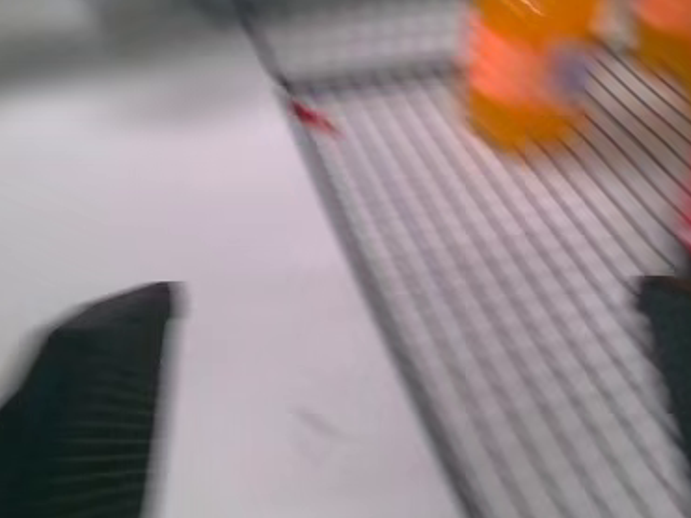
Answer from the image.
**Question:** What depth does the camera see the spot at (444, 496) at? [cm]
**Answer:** approx. 23.6 cm

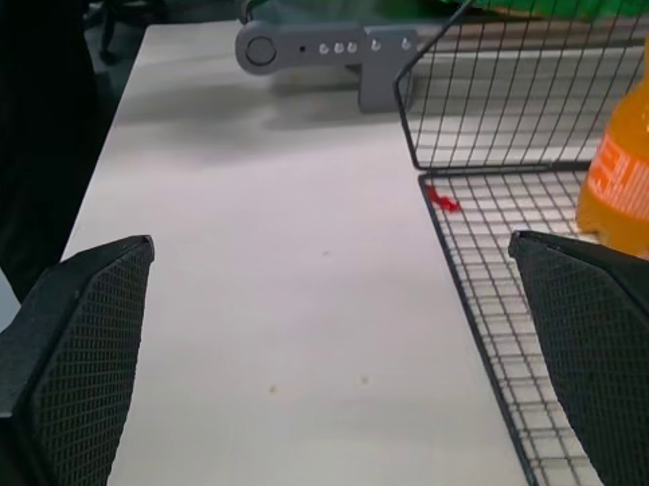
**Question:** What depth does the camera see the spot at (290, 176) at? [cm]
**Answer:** approx. 37.3 cm

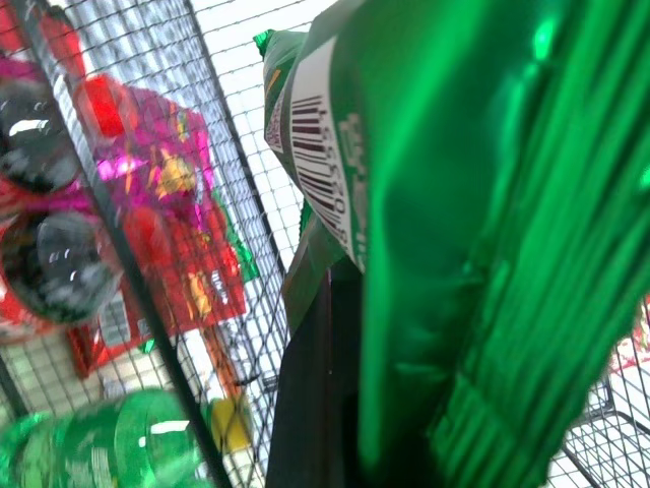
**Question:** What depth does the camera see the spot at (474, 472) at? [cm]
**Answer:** approx. 5.6 cm

